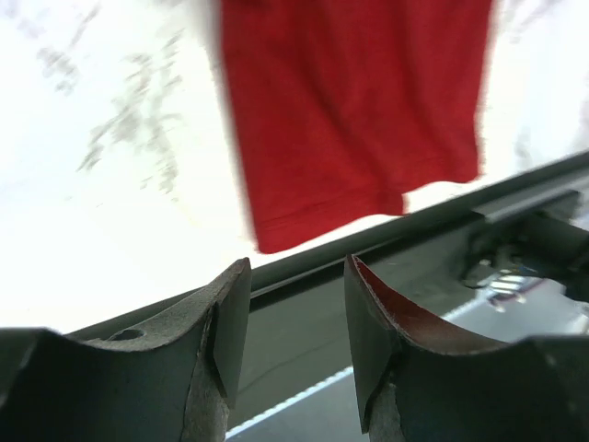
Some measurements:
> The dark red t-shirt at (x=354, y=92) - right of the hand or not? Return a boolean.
true
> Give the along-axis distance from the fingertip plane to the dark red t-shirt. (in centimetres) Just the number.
11.6
